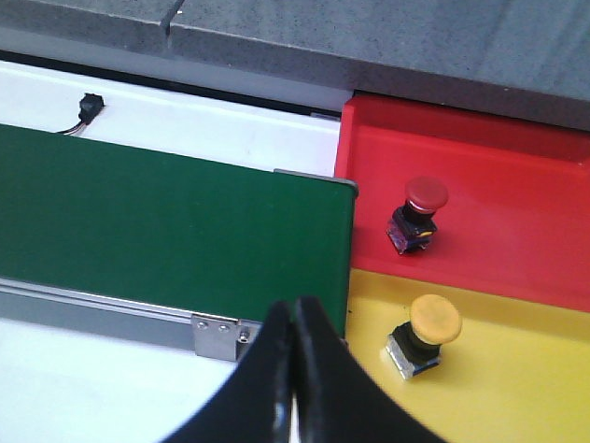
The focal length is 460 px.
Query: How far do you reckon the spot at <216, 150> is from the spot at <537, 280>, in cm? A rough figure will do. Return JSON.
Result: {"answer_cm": 36}
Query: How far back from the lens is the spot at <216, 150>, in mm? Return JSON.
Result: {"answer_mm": 525}
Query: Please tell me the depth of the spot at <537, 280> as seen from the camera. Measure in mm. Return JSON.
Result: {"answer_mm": 457}
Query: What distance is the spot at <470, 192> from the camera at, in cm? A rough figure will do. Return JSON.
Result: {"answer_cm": 52}
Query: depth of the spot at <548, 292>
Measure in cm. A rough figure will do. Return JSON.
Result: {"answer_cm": 45}
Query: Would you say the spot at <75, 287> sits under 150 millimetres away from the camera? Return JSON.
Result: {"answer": false}
